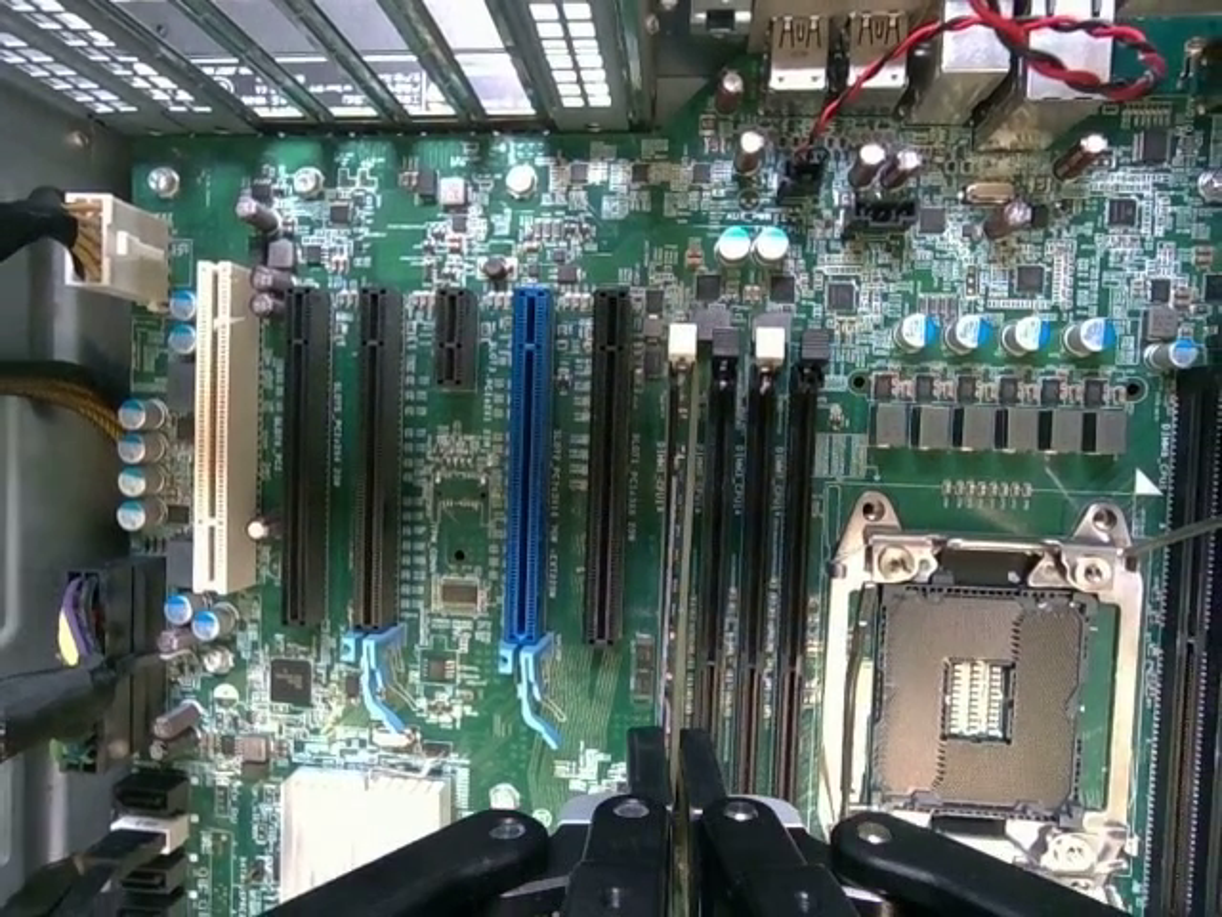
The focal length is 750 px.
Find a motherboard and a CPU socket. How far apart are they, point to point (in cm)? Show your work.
Motherboard: pixel (461, 554), depth ≈ 20.3 cm
CPU socket: pixel (984, 690), depth ≈ 19.1 cm
Gap in the image plane ≈ 14.0 cm
Depth gap = 20.3 - 19.1 = 1.2 cm
Distance = √(gap in the image plane² + depth gap²) = √(14.0² + 1.2²) = 14.1 cm
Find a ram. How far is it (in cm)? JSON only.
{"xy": [669, 709], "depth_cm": 19.4}
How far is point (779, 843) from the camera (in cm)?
9.2
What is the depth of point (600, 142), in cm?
19.7
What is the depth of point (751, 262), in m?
0.194
